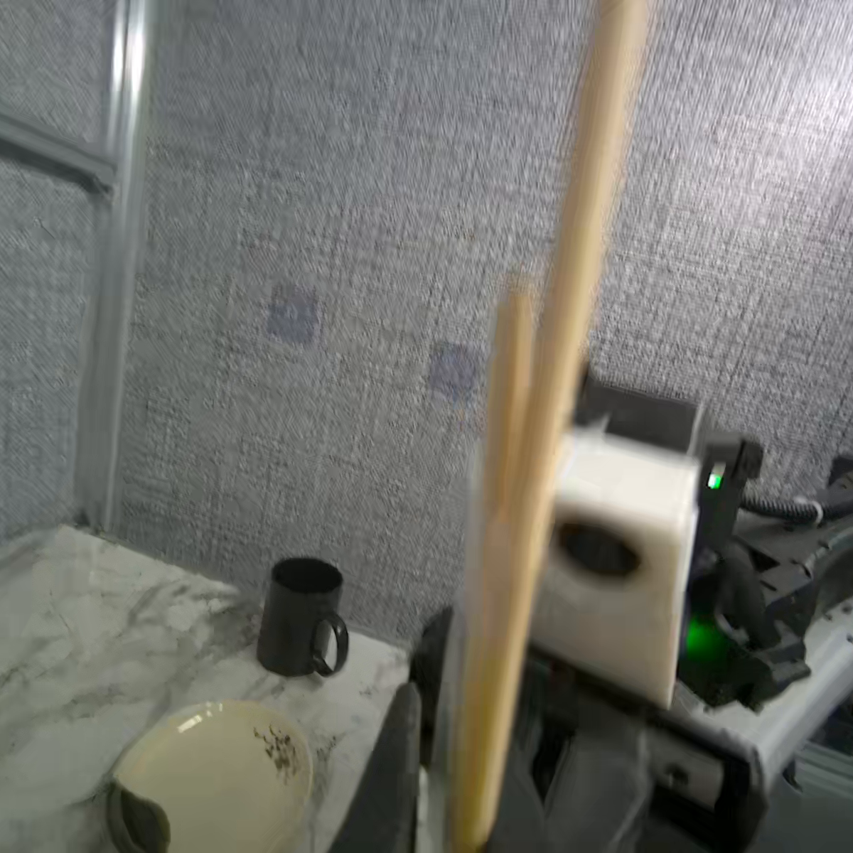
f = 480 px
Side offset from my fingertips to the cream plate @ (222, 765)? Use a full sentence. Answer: The TCP must translate sideways to align with the cream plate, by 17.5 cm to the left.
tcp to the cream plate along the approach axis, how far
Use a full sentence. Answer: Counting only the direction the gripper points, the cream plate is ahead of the jaw tips by 17.2 cm.
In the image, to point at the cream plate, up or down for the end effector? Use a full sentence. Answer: To face the cream plate head-on, the arm should shift in its camera frame down.
